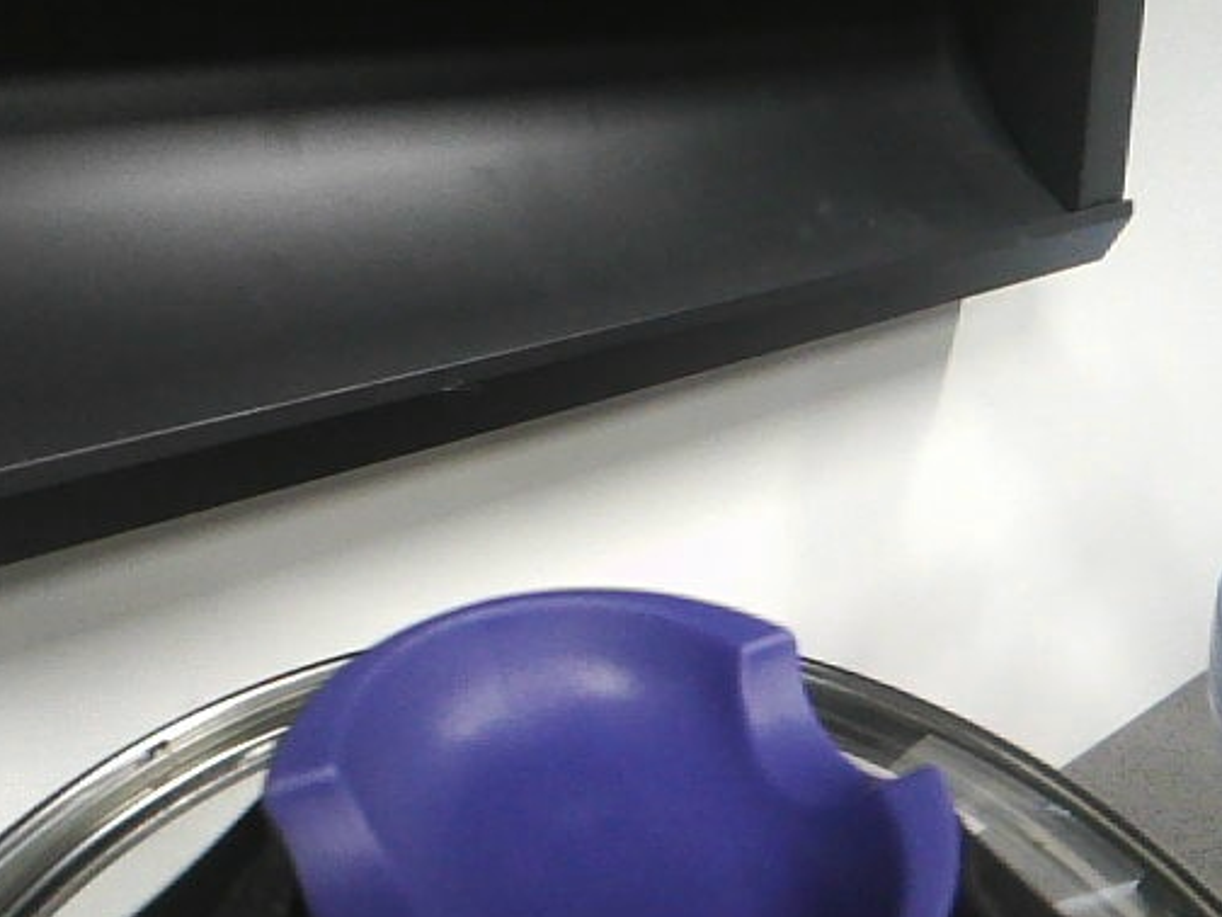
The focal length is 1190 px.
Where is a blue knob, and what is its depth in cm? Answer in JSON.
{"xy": [621, 845], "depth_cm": 11.4}
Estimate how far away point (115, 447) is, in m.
0.256
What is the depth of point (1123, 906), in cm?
9.0
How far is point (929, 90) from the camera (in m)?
0.452
